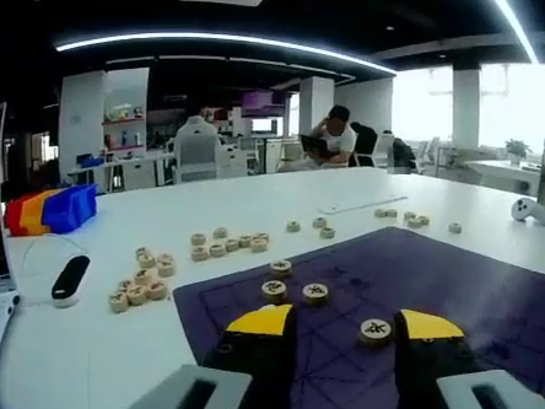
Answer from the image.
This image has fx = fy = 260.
Q: Roughly how far is point (540, 84) from the purple chessboard mat @ (467, 291) in the actual scene (metres)? No need to be exact.
A: 5.0m
Q: Which is at less depth: the purple chessboard mat @ (467, 291) or point (266, 47)?
A: the purple chessboard mat @ (467, 291)
Q: I'd like to know which is nearer the camera: point (313, 346) or point (540, 84).
A: point (313, 346)
Q: between point (355, 279) and point (151, 354) which is further from camera
A: point (355, 279)
Q: Range to point (122, 134) (metres)? No need to be exact.
A: 3.2m
